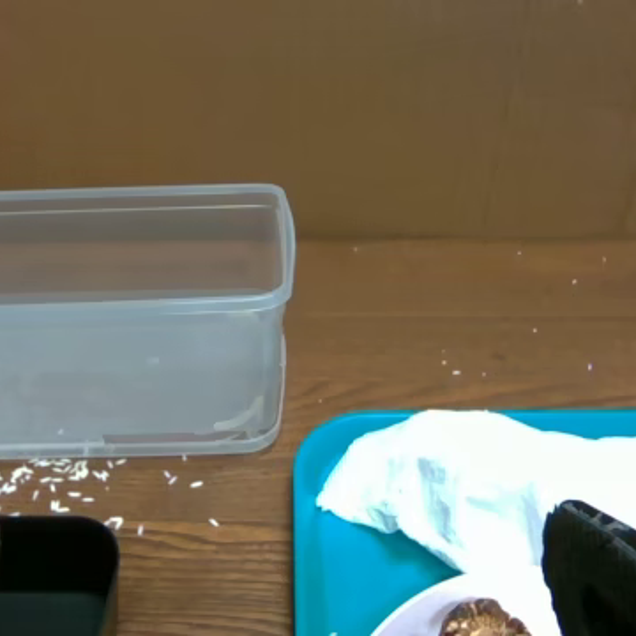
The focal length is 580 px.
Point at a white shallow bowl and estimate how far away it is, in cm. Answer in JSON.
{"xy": [516, 589], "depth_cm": 23.9}
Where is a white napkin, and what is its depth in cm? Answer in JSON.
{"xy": [458, 477], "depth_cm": 26.4}
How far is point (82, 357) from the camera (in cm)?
30.9
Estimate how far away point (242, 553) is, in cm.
28.0
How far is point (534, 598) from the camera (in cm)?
23.8
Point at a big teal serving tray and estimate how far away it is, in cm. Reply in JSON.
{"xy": [364, 567], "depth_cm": 26.8}
